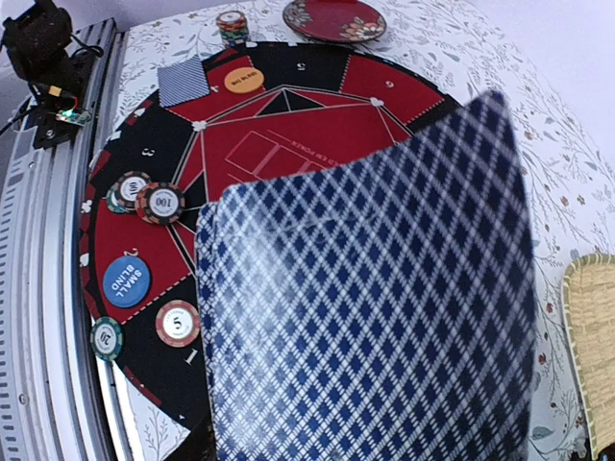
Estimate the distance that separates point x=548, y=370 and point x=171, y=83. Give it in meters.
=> Approximately 0.54 m
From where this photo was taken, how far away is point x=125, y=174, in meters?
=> Approximately 0.28 m
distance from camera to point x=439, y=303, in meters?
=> Approximately 0.05 m
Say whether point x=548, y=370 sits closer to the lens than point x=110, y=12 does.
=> Yep
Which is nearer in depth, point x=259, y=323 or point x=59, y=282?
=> Point x=259, y=323
